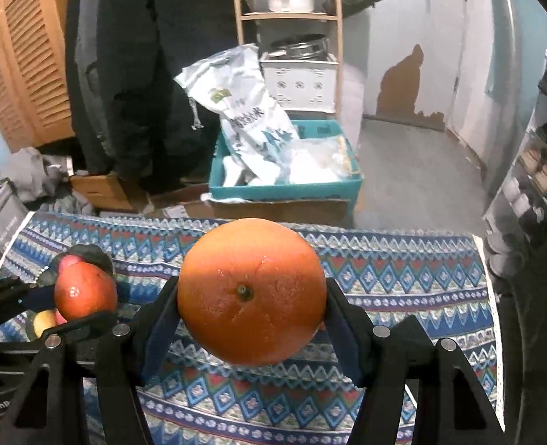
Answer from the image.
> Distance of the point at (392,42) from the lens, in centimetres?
Its depth is about 106.7 centimetres.
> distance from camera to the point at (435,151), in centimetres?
125.0 centimetres, roughly.
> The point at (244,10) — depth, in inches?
About 24.6 inches from the camera.
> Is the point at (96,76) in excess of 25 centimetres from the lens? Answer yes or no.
Yes
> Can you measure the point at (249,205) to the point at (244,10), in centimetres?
The distance is about 70.2 centimetres.
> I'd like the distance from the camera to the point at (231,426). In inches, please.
Depth: 9.1 inches.
